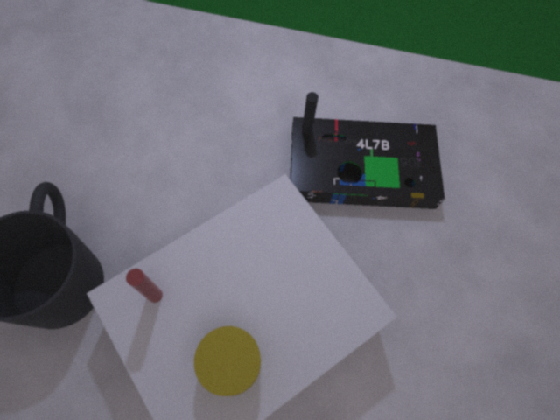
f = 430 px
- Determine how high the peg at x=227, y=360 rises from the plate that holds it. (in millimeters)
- about 29 mm
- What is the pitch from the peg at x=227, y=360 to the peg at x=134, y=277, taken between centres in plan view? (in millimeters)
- about 74 mm
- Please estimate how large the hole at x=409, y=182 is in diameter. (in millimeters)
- about 11 mm
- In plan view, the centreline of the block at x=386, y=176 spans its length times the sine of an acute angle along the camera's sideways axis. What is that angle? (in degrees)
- about 88°
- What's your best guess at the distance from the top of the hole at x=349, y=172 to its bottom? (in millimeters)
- about 18 mm
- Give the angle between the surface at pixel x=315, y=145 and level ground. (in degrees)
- about 0°
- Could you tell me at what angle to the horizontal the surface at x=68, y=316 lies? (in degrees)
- about 86°
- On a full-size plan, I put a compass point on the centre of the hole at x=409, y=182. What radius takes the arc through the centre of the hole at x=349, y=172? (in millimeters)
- about 56 mm
